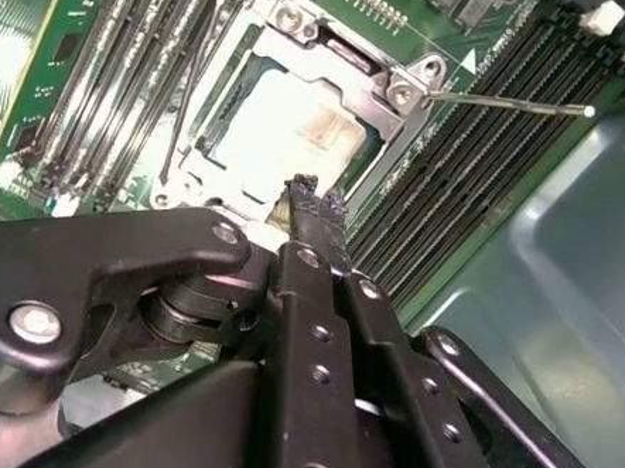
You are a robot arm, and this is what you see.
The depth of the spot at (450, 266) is 9.3 inches.
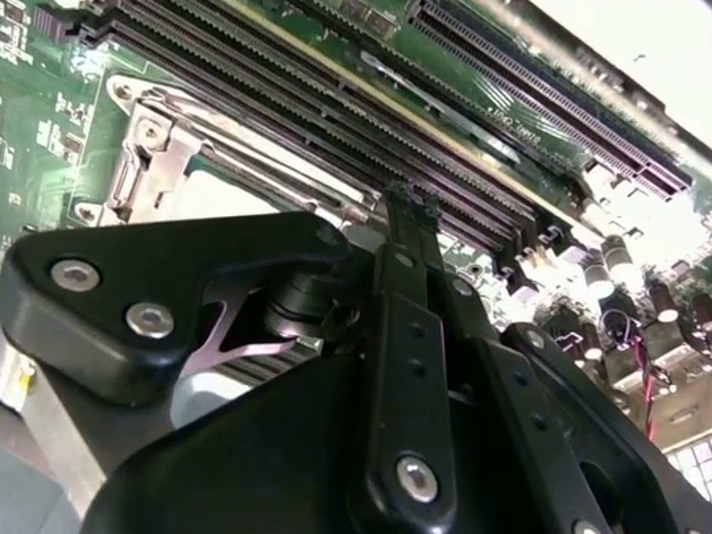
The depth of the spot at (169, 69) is 5.6 inches.
